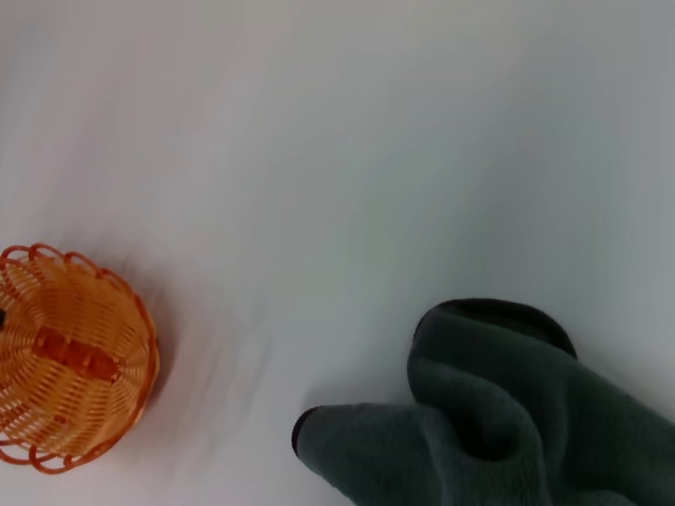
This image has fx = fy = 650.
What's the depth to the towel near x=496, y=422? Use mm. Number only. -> 255
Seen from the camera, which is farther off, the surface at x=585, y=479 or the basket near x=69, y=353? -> basket near x=69, y=353
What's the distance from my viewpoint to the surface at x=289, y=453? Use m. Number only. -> 0.356
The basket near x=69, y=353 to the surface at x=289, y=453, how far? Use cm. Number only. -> 14.5
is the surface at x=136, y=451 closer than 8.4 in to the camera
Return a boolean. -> false
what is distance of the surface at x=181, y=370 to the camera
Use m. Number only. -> 0.377
